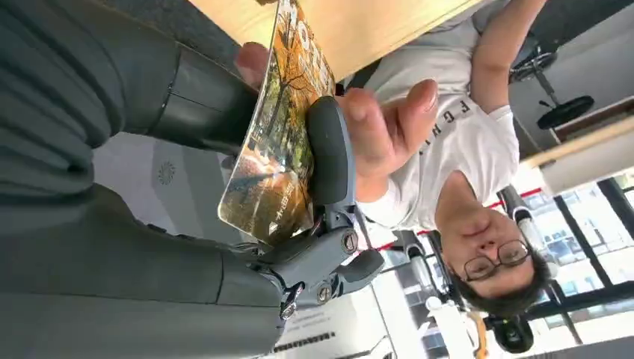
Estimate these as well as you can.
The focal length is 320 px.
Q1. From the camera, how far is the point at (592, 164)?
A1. 82.6 inches

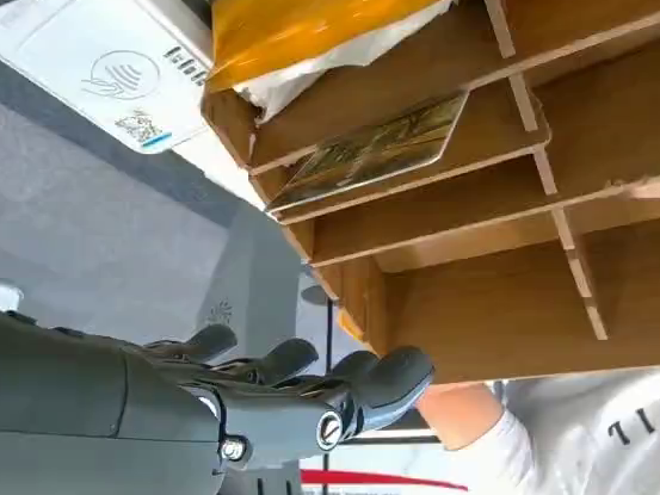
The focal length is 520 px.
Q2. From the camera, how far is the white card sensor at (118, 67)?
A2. 8.6 inches

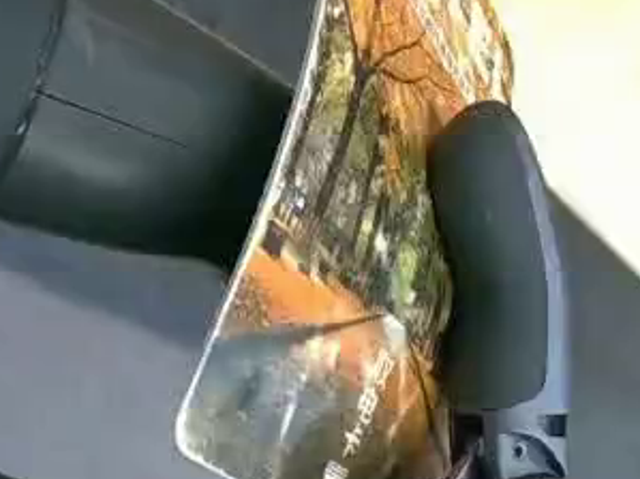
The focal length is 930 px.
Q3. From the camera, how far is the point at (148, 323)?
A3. 69.9 inches

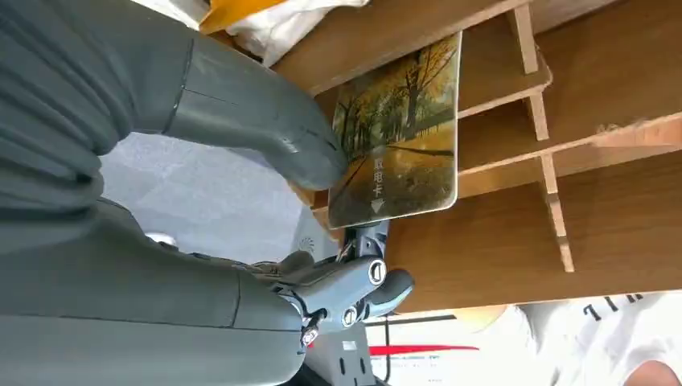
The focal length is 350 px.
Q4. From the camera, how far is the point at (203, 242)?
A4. 115.6 inches

